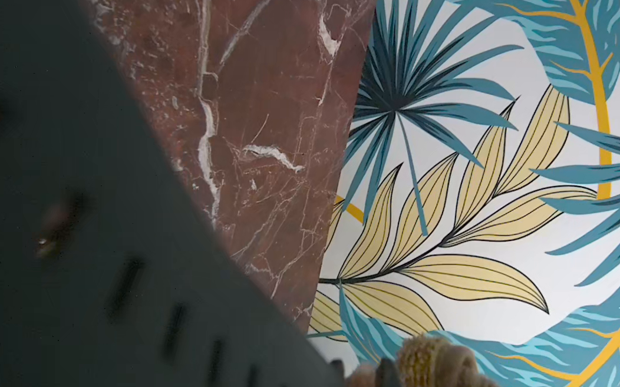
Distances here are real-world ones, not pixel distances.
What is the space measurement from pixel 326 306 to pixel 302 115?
0.379 m

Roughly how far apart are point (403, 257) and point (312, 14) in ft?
1.285

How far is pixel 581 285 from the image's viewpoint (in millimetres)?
527

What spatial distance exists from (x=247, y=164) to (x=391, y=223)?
331 mm

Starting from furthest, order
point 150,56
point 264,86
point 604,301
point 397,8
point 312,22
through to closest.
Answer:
point 397,8 → point 604,301 → point 312,22 → point 264,86 → point 150,56

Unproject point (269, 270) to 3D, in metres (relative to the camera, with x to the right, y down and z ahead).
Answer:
(-0.045, 0.084, 0.495)

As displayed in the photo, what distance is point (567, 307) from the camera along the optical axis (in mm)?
539

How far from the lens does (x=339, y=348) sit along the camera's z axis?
2.367 feet

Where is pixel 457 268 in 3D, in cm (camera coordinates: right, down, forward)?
(23.3, 10.9, 60.9)

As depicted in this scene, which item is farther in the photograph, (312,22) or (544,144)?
(544,144)

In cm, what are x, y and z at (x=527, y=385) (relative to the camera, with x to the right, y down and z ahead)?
(32.1, 26.2, 57.2)

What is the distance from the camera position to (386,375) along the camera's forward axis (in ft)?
0.290

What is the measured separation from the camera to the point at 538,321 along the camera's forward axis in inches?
21.98

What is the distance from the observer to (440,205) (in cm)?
61.5

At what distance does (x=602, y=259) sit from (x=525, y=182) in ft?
0.451

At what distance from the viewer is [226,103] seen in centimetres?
35.0

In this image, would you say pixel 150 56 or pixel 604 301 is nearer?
pixel 150 56

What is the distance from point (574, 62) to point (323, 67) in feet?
1.197

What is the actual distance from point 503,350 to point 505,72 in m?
0.392

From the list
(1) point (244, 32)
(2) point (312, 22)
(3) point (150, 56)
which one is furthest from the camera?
(2) point (312, 22)

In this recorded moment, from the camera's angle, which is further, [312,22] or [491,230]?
[491,230]

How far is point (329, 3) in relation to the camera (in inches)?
17.81

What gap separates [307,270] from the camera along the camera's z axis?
23.59 inches
